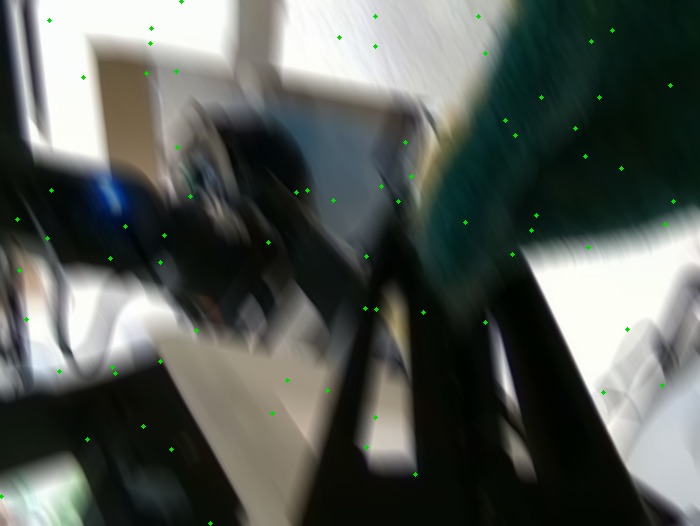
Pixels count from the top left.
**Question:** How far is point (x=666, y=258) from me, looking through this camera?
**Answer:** approx. 134.4 cm

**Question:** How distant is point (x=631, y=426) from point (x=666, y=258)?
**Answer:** approx. 35.5 cm

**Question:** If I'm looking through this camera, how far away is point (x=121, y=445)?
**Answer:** approx. 28.4 cm

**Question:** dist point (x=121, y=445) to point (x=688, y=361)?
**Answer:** approx. 93.3 cm

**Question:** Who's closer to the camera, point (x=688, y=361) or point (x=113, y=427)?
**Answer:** point (x=113, y=427)

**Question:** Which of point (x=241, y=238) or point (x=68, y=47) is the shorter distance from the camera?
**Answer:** point (x=241, y=238)

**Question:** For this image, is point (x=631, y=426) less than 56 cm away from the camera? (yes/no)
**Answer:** no

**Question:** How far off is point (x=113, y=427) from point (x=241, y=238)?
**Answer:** approx. 36.0 cm

